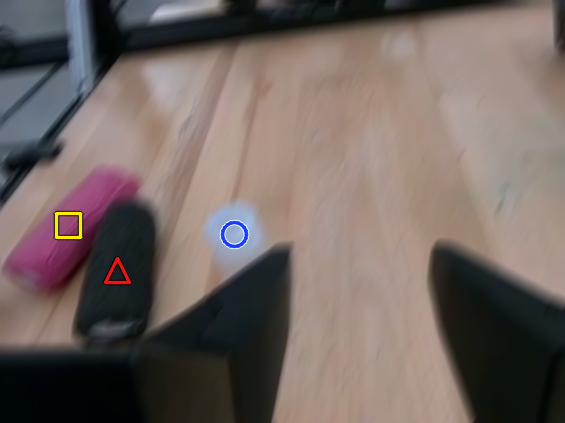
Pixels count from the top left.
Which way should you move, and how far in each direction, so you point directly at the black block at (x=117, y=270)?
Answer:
Left by 6 in, then down by 3 in
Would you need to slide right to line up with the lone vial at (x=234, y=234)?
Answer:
Nope
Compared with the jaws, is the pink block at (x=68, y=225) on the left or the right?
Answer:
Left
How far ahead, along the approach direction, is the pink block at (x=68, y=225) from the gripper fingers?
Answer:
7 in
